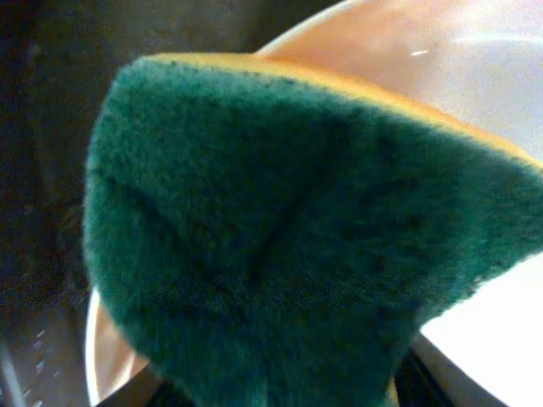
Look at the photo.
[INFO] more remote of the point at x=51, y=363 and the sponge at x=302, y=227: point at x=51, y=363
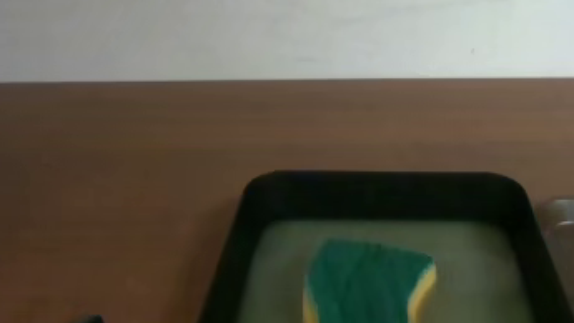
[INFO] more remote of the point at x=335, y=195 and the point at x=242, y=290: point at x=335, y=195
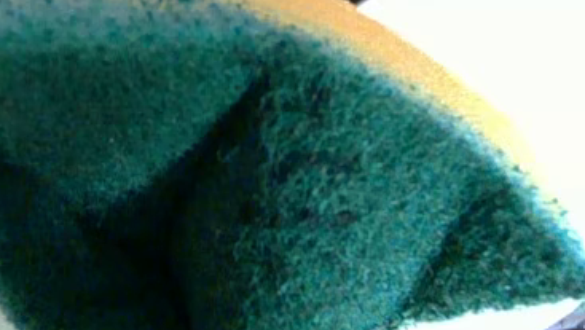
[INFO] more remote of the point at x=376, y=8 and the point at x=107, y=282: point at x=376, y=8
